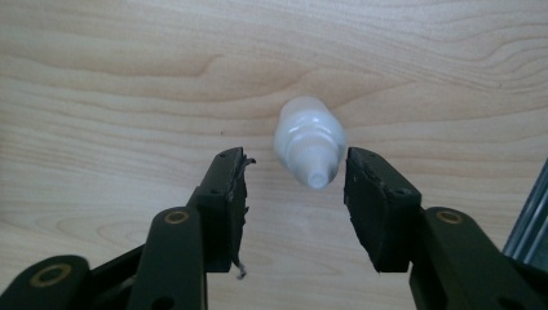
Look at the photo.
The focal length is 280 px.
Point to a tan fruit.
no tan fruit in this image

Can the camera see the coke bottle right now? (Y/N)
N

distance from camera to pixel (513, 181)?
16.9 cm

